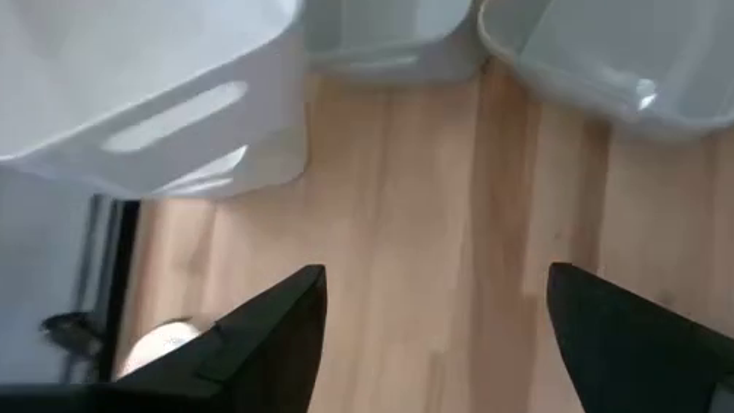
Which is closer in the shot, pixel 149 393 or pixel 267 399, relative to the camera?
pixel 149 393

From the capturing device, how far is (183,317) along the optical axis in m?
0.430

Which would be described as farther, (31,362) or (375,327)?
(31,362)

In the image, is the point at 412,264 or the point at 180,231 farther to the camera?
the point at 180,231

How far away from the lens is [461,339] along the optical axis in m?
0.315

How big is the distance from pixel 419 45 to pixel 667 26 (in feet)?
0.514

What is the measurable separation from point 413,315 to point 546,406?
4.06 inches

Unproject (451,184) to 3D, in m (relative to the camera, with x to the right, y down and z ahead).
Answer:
(0.060, -0.015, 0.331)

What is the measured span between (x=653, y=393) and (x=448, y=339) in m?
0.261

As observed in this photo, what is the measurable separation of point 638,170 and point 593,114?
0.144ft

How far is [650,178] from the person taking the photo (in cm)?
27.3

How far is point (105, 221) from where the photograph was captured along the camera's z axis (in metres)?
0.484

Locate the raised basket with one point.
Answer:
(121, 70)

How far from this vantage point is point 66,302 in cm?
50.5

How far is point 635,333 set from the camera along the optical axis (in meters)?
0.071

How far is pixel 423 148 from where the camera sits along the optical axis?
34.4 cm

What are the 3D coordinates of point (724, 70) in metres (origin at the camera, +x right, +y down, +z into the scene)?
(0.210, -0.080, 0.260)

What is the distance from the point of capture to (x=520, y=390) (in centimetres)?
29.5
